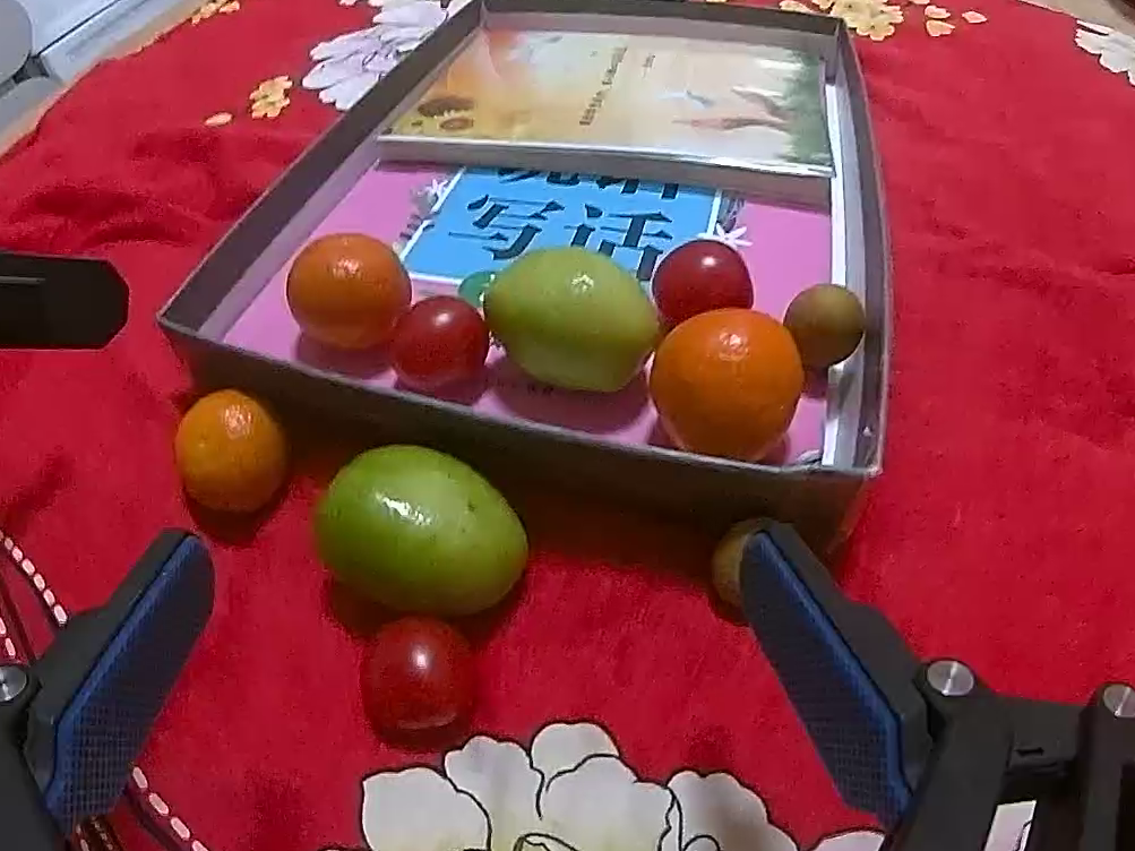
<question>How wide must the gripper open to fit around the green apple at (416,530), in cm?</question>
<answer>5.2 centimetres</answer>
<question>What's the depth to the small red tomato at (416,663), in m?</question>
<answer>0.150 metres</answer>
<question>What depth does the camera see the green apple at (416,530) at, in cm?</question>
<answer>15.8 centimetres</answer>
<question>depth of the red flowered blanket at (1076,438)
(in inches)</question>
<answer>6.2 inches</answer>
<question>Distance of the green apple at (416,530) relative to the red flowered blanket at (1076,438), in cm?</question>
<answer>20.3 centimetres</answer>
